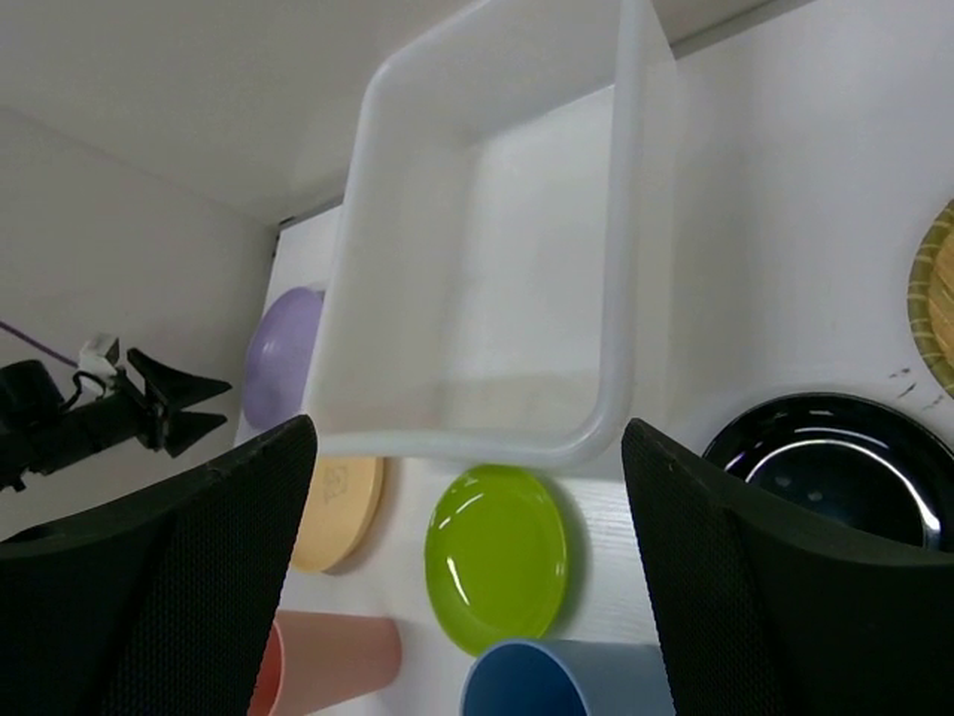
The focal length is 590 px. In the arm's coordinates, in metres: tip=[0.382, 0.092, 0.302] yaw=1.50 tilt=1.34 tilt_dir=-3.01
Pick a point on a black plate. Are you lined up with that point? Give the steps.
Black plate: pixel (842, 455)
Going straight down, the gripper lands at: (799, 525)
Error right in the picture ≈ 0.033 m
Error up in the picture ≈ 0.034 m
Picture right, in the arm's axes = (cos(yaw), sin(yaw)) = (cos(1.50), sin(1.50)) = (0.071, 0.997)
Picture up, in the arm's axes = (-sin(yaw), cos(yaw)) = (-0.997, 0.071)
Move = error right × picture right + error up × picture up = 0.033 × (0.071, 0.997) + 0.034 × (-0.997, 0.071) = (-0.032, 0.035) m
New position = tip + move = (0.382, 0.092) + (-0.032, 0.035) = (0.350, 0.127) m
Distance to move = √((-0.032)² + 0.035²) = 0.047 m
Lined up (within 0.02 m)? 0.047 ≥ 0.02, so no
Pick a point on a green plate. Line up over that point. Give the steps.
Green plate: pixel (495, 548)
Going straight down, the gripper lands at: (799, 525)
Error right in the picture ≈ -0.231 m
Error up in the picture ≈ -0.001 m
Picture right, in the arm's axes = (cos(yaw), sin(yaw)) = (cos(1.50), sin(1.50)) = (0.071, 0.997)
Picture up, in the arm's axes = (-sin(yaw), cos(yaw)) = (-0.997, 0.071)
Move = error right × picture right + error up × picture up = -0.231 × (0.071, 0.997) + (-0.001) × (-0.997, 0.071) = (-0.015, -0.230) m
New position = tip + move = (0.382, 0.092) + (-0.015, -0.230) = (0.367, -0.138) m
Distance to move = √((-0.015)² + (-0.230)²) = 0.230 m
Lined up to begin with (within 0.02 m)? 0.230 ≥ 0.02, so no
